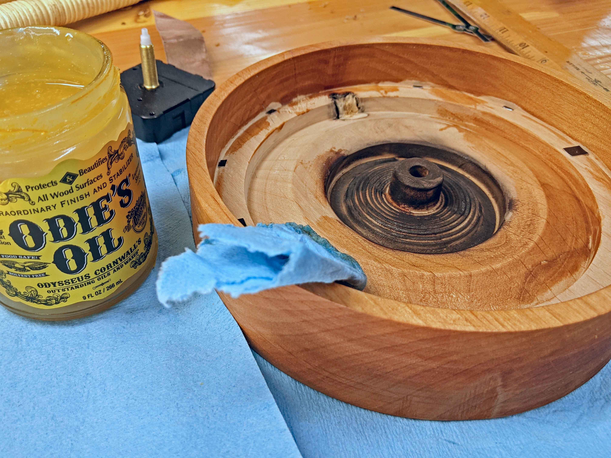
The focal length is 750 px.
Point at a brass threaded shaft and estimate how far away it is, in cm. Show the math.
Pixel: (149, 67)
Edge pixels: (146, 46), (151, 88)
Size in the image = √((151 - 146)² + (88 - 46)²) = 42 px
Real size ≈ 2.6 cm
Depth = focal length × real size / size in the image = 750 × 2.6 / 42 = 46.4 cm
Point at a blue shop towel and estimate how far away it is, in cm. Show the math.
Pixel: (254, 261)
Edge pixels: (161, 270), (353, 258)
Size in the image = √((353 - 161)² + (270 - 258)²) = 192 px
Real size ≈ 7.1 cm
Depth = focal length × real size / size in the image = 750 × 7.1 / 192 = 27.7 cm
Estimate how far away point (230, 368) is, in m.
0.337
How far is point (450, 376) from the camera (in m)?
0.305
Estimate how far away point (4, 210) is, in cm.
29.9
